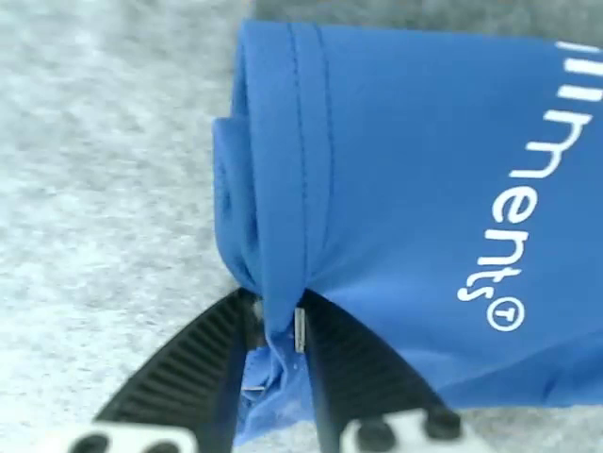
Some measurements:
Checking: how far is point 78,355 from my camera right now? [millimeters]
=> About 180 millimeters.
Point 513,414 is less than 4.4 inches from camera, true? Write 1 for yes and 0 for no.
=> 0
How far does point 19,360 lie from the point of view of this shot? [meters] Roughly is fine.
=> Somewhere near 0.18 meters.
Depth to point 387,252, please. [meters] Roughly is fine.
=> Estimated at 0.12 meters.
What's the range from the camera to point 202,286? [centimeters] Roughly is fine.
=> Maybe 16 centimeters.
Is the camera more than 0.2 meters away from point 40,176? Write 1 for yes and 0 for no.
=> 0
